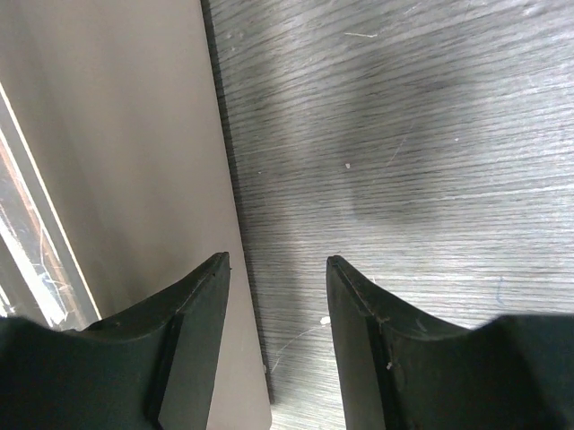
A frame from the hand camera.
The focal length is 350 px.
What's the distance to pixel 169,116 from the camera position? around 14.4cm
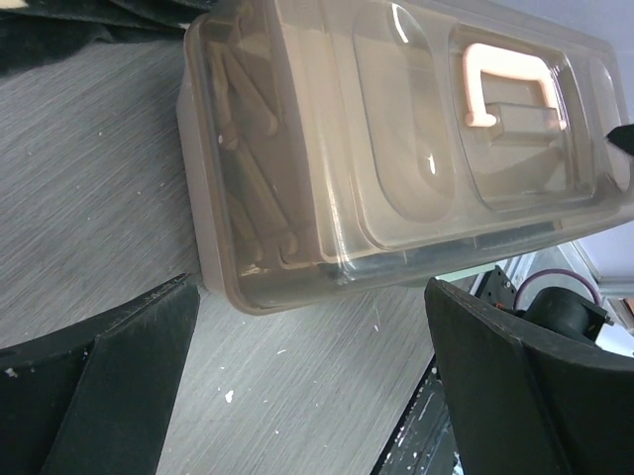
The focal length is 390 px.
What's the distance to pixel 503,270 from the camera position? around 58.9cm
